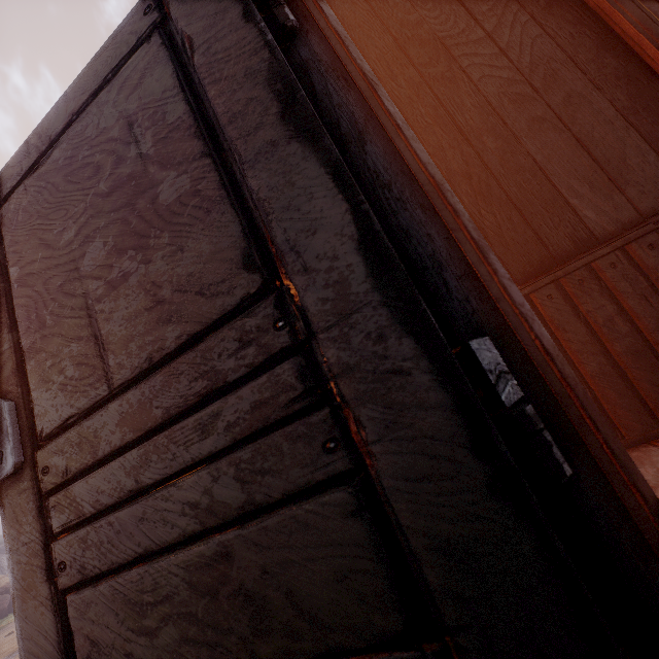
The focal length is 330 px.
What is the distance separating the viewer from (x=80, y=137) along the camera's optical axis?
122 centimetres

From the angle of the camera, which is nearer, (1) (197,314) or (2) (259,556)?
(2) (259,556)

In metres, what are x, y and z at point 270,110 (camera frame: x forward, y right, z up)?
(0.87, -0.16, 0.58)

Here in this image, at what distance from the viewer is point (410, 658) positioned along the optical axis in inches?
24.2

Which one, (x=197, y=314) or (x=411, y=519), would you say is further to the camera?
(x=197, y=314)

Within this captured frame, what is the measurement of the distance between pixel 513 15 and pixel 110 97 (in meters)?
2.17

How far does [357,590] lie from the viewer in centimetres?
66

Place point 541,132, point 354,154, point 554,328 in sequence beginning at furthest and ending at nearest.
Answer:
point 541,132
point 554,328
point 354,154

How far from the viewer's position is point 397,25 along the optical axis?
215 cm

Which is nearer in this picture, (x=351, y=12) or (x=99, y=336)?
(x=99, y=336)

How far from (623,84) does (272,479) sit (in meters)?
2.39

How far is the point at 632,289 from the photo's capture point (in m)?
1.51

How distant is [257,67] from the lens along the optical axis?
0.91 meters

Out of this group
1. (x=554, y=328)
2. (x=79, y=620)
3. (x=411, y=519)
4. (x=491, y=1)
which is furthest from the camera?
(x=491, y=1)

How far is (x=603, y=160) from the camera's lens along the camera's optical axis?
163 cm

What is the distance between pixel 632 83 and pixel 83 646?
313 centimetres

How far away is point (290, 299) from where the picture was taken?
31.2 inches

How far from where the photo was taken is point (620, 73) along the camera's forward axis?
5.38ft

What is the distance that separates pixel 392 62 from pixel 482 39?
53 centimetres

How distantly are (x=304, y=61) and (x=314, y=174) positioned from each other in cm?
49

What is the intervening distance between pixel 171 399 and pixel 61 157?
3.59 ft

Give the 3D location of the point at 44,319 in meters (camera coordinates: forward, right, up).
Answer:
(1.20, -1.04, 0.04)

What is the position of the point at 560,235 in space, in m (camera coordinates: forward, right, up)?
(1.68, 1.18, 0.48)
